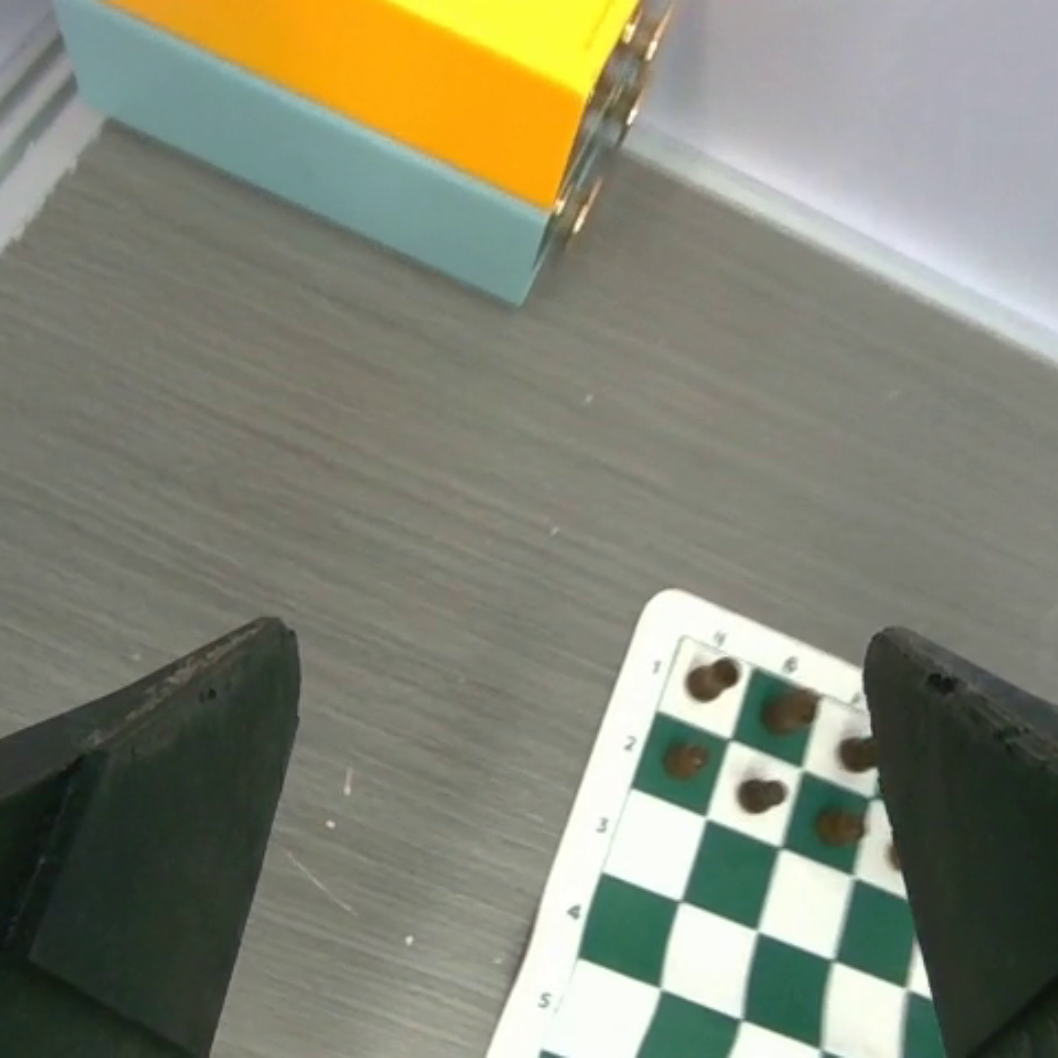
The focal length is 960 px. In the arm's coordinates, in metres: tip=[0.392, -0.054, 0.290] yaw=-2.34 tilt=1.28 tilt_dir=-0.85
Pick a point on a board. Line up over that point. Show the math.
Board: pixel (721, 935)
Where the gripper would land: (416, 823)
Error right in the picture ≈ 0.132 m
Error up in the picture ≈ -0.043 m
Picture right, in the arm's axes = (cos(yaw), sin(yaw)) = (cos(-2.34), sin(-2.34)) = (-0.696, -0.718)
Picture up, in the arm's axes = (-sin(yaw), cos(yaw)) = (0.718, -0.696)
Move = error right × picture right + error up × picture up = 0.132 × (-0.696, -0.718) + (-0.043) × (0.718, -0.696) = (-0.123, -0.065) m
Goal = tip + move = (0.392, -0.054) + (-0.123, -0.065) = (0.269, -0.119) m
Length of the move = √((-0.123)² + (-0.065)²) = 0.139 m
Lined up before moving (within 0.02 m)? 0.139 ≥ 0.02, so no
